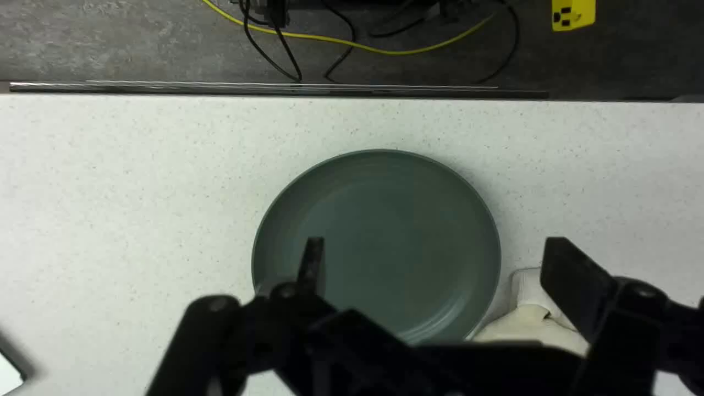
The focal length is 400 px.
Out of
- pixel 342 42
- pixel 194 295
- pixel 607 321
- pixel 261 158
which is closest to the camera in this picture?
pixel 607 321

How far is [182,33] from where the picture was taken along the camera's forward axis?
1.17 metres

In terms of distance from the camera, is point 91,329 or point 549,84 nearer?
point 91,329

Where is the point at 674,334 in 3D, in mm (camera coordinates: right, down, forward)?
(88, 37, 110)

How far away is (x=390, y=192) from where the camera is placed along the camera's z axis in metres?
0.42

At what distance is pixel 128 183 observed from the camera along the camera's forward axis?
0.41 metres

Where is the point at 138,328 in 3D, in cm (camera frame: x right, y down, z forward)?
(-24.8, 15.0, 46.6)

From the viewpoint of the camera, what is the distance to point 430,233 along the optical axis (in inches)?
16.99

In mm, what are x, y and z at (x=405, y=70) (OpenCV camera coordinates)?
(156, -384, 1208)

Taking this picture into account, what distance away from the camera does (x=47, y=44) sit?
1169 mm

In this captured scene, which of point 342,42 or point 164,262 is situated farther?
point 342,42

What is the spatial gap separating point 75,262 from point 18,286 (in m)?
0.07

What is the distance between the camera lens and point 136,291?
1.481 ft

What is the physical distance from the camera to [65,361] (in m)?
0.48

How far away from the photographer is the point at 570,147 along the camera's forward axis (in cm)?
40.5

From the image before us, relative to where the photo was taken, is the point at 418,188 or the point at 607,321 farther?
the point at 418,188

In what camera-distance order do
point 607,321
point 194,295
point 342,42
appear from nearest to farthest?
point 607,321, point 194,295, point 342,42

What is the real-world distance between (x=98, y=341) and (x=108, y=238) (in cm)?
13.5

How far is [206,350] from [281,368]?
0.101 feet

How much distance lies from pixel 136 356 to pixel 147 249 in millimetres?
142

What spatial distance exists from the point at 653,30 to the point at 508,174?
116.6 cm

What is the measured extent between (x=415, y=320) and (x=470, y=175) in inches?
7.03

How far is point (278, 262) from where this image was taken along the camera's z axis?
43.6 cm
